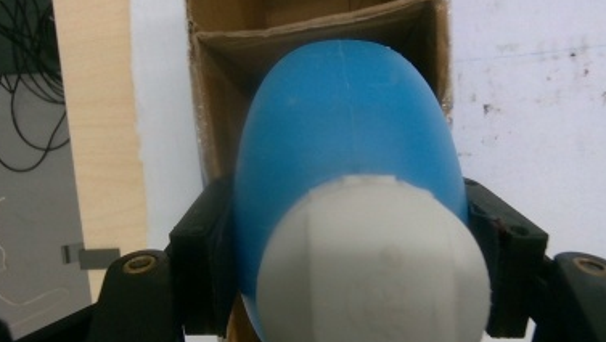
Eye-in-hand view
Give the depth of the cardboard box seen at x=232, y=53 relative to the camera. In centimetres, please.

15.6 centimetres

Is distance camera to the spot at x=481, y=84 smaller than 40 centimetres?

Yes

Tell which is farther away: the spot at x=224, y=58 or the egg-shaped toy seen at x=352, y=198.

The spot at x=224, y=58

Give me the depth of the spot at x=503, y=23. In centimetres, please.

27.5 centimetres

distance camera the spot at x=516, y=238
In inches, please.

2.7 inches

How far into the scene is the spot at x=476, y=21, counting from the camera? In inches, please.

10.9 inches

